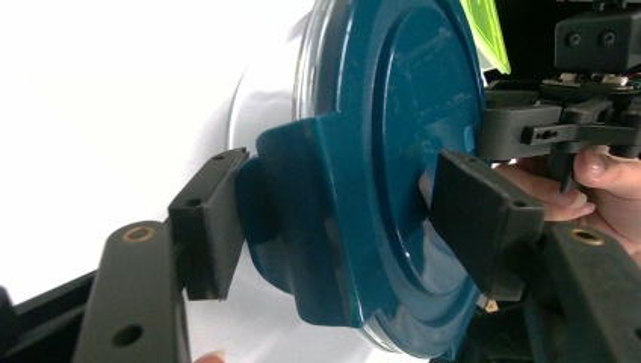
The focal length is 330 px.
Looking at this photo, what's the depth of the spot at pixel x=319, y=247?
7.9 cm.
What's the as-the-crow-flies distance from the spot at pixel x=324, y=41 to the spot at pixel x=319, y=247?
5.1 cm.
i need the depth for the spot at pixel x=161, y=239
6.8 cm.
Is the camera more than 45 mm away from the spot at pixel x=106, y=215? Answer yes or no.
Yes.
